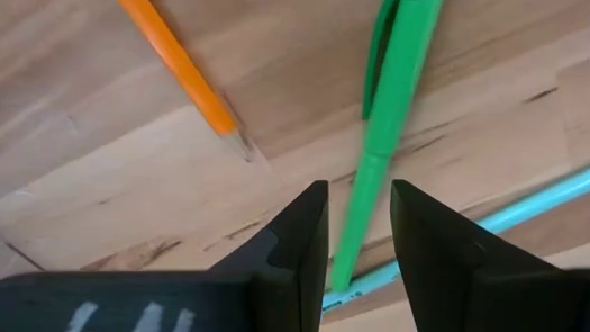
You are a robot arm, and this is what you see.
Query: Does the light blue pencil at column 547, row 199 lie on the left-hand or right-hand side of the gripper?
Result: The light blue pencil at column 547, row 199? right.
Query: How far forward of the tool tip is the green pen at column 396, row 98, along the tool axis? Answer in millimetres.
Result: That'd be 15 mm.
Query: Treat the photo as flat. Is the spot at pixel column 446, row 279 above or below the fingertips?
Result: In the photo, the spot at pixel column 446, row 279 is below the fingertips.
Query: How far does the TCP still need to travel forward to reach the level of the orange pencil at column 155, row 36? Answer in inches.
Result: 0.6 in from the fingertips.
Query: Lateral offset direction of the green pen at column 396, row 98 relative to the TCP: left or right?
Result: Looks like right.
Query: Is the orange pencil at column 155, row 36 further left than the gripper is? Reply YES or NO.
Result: YES
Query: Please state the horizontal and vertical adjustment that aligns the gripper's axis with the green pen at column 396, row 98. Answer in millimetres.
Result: It's 10 mm right and 26 mm up.
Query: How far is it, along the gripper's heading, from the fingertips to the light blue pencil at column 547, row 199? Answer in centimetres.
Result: It's 2.8 cm.
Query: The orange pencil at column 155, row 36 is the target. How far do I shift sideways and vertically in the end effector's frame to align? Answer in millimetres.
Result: It's 62 mm left and 45 mm up.
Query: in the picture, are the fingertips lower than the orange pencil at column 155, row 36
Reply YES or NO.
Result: YES.
